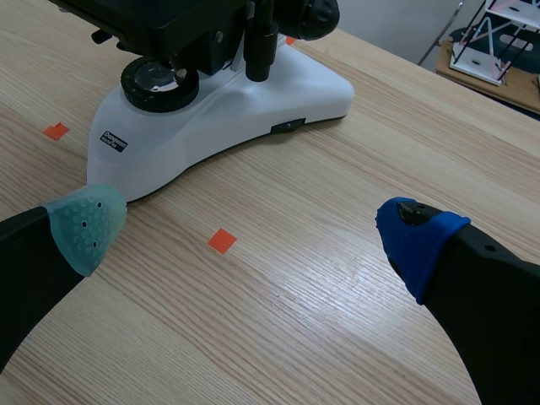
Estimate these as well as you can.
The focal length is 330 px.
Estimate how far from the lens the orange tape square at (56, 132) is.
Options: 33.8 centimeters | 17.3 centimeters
33.8 centimeters
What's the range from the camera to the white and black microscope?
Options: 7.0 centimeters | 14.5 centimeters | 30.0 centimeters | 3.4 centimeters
30.0 centimeters
